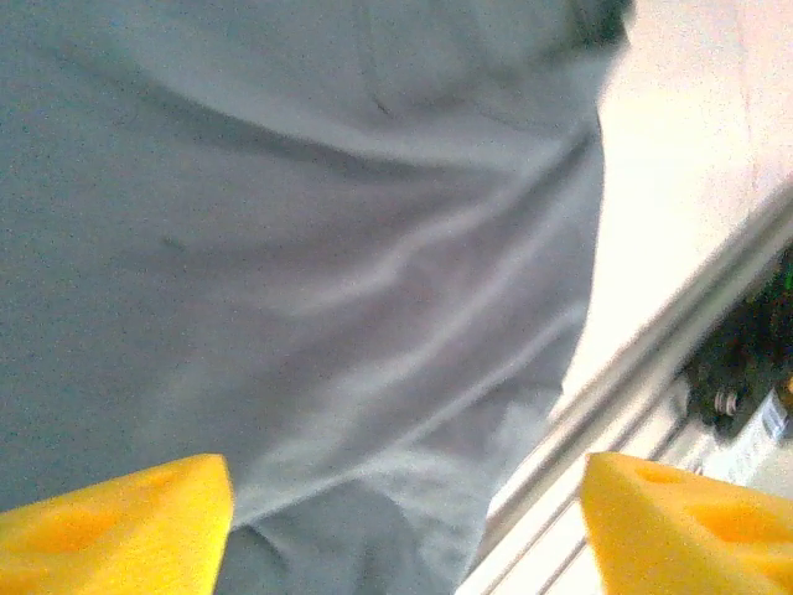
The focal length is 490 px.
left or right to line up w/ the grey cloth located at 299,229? Should be left.
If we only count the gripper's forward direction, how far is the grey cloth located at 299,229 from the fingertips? About 11.4 cm, forward only.
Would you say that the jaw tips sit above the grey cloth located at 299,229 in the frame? No.
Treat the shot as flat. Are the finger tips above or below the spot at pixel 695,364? In the shot, the finger tips are below the spot at pixel 695,364.
